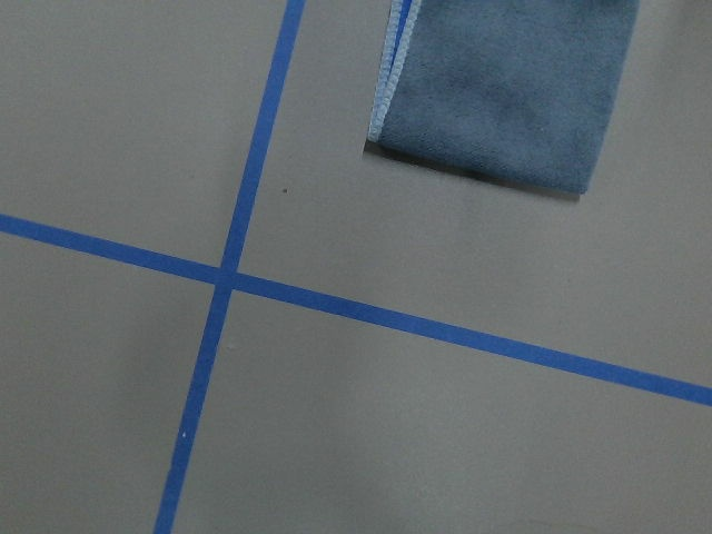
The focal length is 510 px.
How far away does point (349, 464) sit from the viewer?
0.29 meters

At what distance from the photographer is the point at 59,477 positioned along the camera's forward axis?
295mm

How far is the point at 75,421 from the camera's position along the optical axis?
0.29 meters

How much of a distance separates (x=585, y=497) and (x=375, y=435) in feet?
0.41

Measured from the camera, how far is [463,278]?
293mm

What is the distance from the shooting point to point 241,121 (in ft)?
0.96

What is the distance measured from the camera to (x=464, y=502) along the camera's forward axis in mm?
294

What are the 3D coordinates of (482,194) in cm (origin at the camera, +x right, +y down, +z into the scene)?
(7.1, -4.0, 29.2)

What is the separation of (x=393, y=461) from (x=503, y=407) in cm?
7.0

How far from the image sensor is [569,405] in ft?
0.96

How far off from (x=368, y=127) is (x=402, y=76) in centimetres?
3.3

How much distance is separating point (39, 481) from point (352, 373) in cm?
19.1

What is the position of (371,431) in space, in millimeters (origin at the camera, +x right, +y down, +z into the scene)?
(8, 95, 294)

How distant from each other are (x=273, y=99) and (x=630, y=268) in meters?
0.22

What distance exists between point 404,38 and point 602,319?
0.19 m

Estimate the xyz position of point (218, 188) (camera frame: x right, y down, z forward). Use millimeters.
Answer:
(-79, -44, 294)

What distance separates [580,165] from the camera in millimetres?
278

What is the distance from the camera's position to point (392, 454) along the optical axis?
0.29 m
